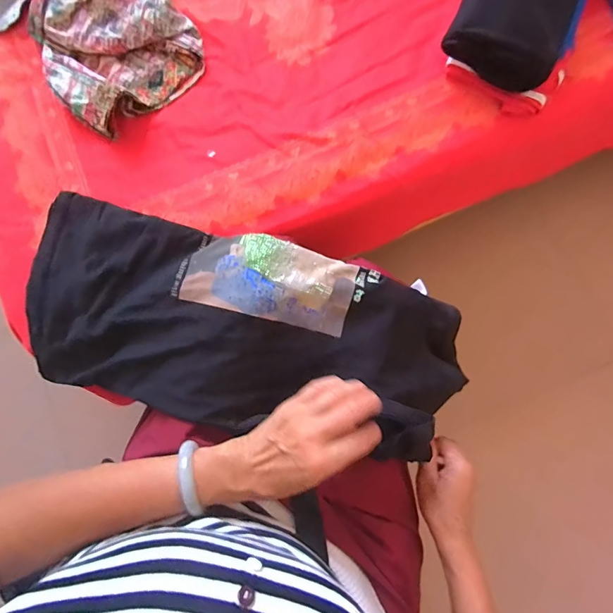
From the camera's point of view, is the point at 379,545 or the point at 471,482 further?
the point at 471,482

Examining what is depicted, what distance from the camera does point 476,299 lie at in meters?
1.17

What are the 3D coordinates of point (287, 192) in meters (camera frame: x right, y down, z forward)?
(-0.023, -0.138, 0.479)

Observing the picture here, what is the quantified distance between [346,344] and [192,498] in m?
0.21

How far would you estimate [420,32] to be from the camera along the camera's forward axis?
0.53 meters

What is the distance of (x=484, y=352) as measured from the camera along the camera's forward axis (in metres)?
1.17

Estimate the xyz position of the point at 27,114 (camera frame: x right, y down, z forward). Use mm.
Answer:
(-359, -247, 510)

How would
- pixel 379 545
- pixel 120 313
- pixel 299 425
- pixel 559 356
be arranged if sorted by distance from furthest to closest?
1. pixel 559 356
2. pixel 120 313
3. pixel 379 545
4. pixel 299 425

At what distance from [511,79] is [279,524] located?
0.55 m

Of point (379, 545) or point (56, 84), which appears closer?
point (379, 545)

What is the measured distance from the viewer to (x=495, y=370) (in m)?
1.14

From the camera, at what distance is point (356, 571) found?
15.25 inches

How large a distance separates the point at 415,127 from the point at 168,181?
1.030 feet

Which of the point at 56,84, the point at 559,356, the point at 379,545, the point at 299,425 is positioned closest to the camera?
the point at 299,425

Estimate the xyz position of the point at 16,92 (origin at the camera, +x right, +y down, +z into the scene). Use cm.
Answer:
(-38.0, -28.1, 51.9)

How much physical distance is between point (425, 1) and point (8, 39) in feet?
1.84

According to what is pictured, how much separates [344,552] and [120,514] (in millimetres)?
216

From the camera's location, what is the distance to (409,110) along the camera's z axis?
1.640 ft

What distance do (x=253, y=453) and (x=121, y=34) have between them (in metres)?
0.53

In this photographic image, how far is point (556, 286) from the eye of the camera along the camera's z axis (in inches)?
41.36

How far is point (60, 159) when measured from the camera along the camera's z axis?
0.49 meters

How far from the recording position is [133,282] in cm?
45.4
